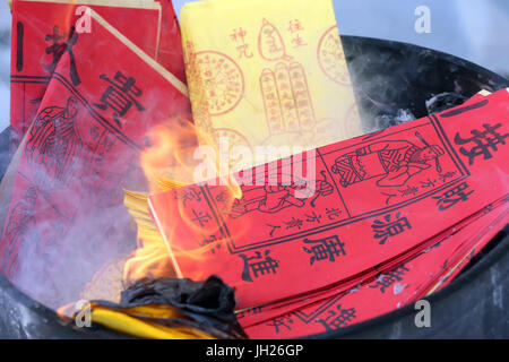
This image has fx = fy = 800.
Check whether the flame at (x=163, y=178) measures more than 0.03 meters from side to side. yes
Looking at this picture, how long is the flame at (x=163, y=178)? around 0.090 meters
Need depth of the flame at (x=163, y=178) from the camera. around 0.435 meters
